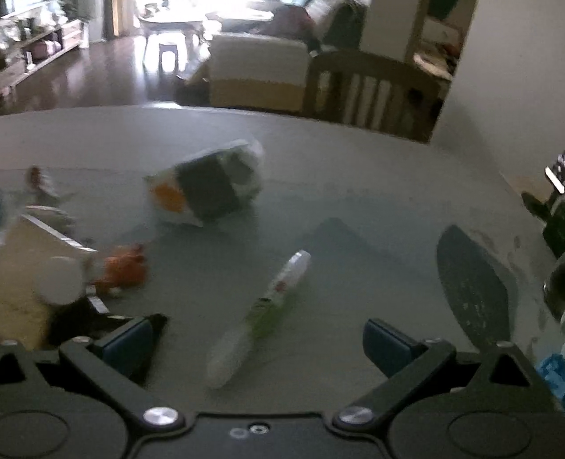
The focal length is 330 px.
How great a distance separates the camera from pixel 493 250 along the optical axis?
0.361 metres

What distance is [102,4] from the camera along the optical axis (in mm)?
3189

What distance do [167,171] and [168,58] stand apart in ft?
10.836

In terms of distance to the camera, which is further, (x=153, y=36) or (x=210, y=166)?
(x=153, y=36)

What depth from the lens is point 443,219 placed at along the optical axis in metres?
0.385

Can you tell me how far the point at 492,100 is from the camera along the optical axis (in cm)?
70.2

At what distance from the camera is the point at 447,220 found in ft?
1.256

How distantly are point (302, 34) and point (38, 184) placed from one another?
1726mm

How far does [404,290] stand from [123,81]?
2.925m

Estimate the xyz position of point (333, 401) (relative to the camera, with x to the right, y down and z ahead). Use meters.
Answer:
(0.038, 0.119, 0.209)

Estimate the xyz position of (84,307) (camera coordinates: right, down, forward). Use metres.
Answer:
(-0.145, 0.056, 0.207)

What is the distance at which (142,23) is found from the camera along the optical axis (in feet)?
8.206

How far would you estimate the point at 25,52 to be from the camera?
2.172 m

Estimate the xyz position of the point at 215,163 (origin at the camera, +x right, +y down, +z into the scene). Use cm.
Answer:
(-6.0, -6.0, 29.0)

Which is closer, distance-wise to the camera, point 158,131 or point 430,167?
point 158,131

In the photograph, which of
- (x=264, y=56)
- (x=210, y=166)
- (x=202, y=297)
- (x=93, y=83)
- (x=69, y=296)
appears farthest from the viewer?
(x=93, y=83)

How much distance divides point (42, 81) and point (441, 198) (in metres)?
3.586

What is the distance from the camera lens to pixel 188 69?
2339 millimetres

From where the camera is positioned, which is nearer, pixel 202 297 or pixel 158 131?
pixel 202 297

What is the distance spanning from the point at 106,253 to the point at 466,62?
102.6cm

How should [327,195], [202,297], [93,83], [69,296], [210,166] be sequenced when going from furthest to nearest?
1. [93,83]
2. [327,195]
3. [210,166]
4. [202,297]
5. [69,296]

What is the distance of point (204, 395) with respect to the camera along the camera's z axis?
0.197m

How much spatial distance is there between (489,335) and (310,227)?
214 mm
